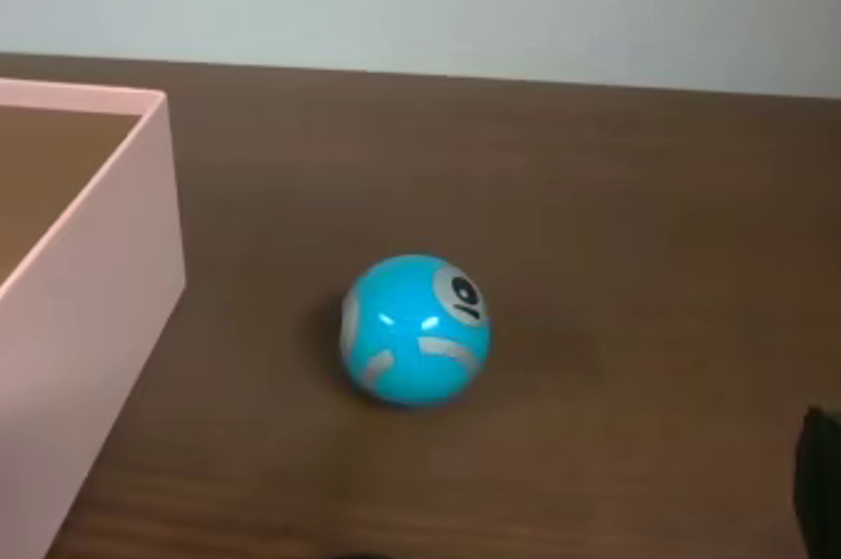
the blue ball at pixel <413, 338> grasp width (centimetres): 5.5
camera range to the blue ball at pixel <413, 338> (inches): 11.7
